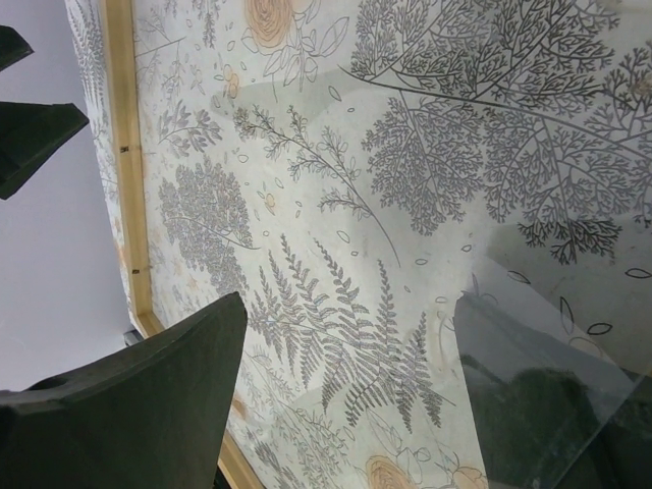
1. Is the surface at <578, 148> nearer to the camera than the surface at <116, 383>, or the other way round?
the surface at <116, 383>
2. Depth reading at the surface at <647, 82> in cm? Round it. Say it as you would aloud.
nine centimetres
3. If I'm looking through this camera, how far away is the surface at <529, 118> in cm? Round it. Say it as you would aloud.
twelve centimetres
4. Let me check the distance from the surface at <116, 383> to the surface at <647, 82>. (Unit: cm) Round it. Say it as you would aloud.
thirteen centimetres
5. How much distance separates the camera from the surface at <604, 465> in cm? Round it. Say it as you would aloud.
six centimetres
6. depth of the surface at <397, 332>
(Unit: cm) Round it. Say it as you would aloud.
eighteen centimetres
